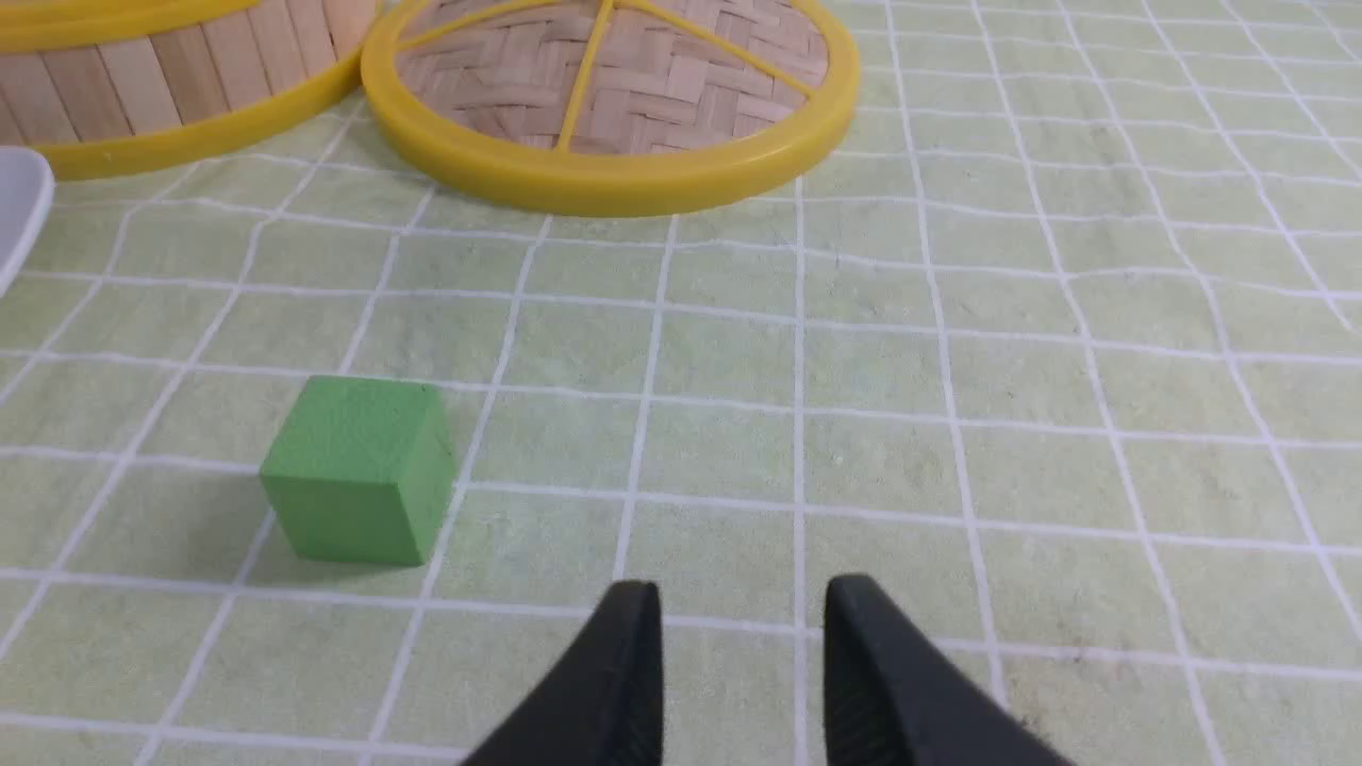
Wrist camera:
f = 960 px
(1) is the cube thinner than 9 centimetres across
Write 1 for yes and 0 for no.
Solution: 1
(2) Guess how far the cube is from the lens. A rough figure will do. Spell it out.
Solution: twenty-three centimetres
